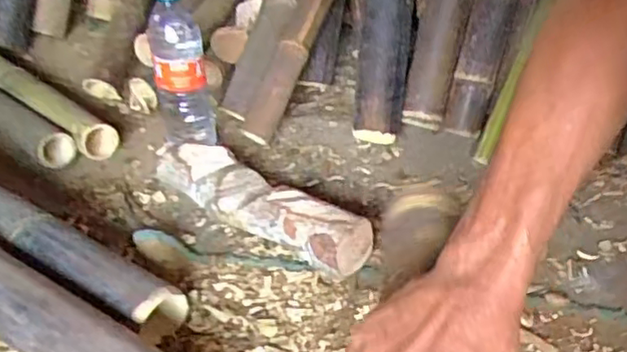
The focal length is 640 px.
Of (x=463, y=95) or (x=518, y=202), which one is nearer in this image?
(x=518, y=202)

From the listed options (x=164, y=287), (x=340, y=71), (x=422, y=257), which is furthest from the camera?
(x=340, y=71)

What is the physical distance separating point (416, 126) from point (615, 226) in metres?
0.337

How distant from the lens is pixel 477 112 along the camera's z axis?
970mm

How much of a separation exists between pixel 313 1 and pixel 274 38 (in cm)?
8.7

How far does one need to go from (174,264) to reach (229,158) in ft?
0.564

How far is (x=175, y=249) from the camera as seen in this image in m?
0.800

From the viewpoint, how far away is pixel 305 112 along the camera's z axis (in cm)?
109.8

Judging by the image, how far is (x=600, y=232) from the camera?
77.9 cm

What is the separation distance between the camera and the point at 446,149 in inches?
38.01

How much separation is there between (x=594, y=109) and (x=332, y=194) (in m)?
0.565

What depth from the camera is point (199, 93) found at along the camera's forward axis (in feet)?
3.219

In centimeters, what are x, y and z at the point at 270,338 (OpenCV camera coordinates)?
(-4.3, 17.1, 68.4)

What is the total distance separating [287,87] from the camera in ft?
3.322

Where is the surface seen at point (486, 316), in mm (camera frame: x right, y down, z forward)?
(97, 79, 348)

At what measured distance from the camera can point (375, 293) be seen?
0.729 meters

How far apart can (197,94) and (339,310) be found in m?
0.413

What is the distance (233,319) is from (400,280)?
1.043ft

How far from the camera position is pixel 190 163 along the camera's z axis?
0.871 meters

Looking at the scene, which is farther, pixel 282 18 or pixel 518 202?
pixel 282 18

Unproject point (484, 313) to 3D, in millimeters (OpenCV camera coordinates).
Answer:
(96, 78, 349)

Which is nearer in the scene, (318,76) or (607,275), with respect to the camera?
(607,275)

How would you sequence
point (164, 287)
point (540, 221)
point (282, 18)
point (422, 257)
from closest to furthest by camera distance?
point (540, 221) < point (422, 257) < point (164, 287) < point (282, 18)
